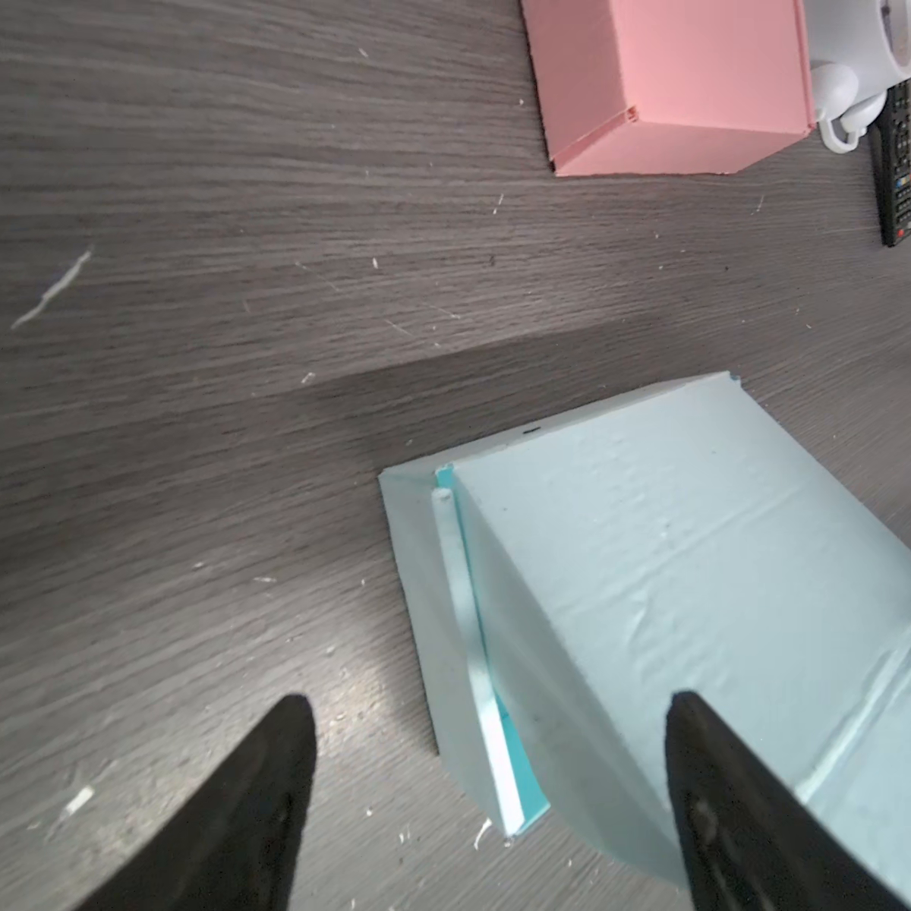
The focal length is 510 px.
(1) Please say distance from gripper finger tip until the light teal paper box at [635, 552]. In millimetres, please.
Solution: 62 millimetres
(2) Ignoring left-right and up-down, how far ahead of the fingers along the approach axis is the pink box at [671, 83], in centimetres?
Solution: 16.4 centimetres
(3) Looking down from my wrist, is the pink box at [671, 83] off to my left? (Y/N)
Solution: N
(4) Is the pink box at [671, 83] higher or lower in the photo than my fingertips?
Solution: higher
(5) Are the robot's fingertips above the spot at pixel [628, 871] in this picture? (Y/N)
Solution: Y
